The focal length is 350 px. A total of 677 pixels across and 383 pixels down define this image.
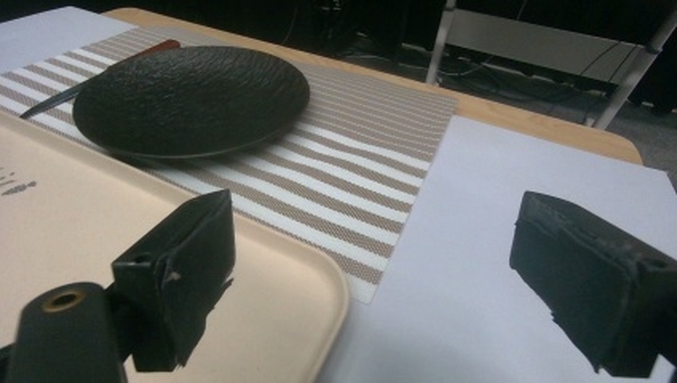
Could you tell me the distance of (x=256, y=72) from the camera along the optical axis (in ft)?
1.229

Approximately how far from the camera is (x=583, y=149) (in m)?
0.371

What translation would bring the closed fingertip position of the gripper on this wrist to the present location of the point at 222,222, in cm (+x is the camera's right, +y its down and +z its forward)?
(-3.7, -0.1, -2.9)

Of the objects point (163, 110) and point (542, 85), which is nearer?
point (163, 110)

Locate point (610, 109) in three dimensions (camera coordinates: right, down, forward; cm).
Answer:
(108.4, -33.0, 136.1)

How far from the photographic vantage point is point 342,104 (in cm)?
36.7

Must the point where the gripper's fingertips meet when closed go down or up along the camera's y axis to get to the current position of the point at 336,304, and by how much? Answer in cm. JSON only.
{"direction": "down", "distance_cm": 5.6}

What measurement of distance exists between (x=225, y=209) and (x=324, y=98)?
308 millimetres

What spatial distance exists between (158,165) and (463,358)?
0.257 metres

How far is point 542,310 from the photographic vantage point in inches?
8.27

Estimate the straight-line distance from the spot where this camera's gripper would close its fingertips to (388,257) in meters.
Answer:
0.126

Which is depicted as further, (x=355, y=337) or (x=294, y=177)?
(x=294, y=177)

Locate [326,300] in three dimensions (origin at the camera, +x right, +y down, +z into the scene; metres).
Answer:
(-0.006, 0.063, 0.203)

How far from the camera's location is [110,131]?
0.280 metres

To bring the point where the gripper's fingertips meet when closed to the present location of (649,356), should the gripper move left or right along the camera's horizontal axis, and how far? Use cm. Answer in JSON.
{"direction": "right", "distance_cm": 4.9}

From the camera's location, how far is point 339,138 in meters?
0.323

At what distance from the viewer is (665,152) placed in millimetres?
1462

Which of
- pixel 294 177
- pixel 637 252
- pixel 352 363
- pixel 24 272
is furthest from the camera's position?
pixel 294 177

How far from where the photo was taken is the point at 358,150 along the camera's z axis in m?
0.310

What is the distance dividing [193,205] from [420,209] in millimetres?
205

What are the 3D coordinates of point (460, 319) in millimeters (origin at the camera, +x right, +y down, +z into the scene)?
(72, 75, 202)

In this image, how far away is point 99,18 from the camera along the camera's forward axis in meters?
0.502

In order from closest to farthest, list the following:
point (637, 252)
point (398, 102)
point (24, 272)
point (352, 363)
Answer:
point (637, 252), point (352, 363), point (24, 272), point (398, 102)

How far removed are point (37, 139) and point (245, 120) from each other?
167 mm

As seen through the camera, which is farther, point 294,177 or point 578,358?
point 294,177

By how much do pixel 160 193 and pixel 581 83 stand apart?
2.124 m

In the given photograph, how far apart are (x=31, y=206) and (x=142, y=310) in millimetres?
247
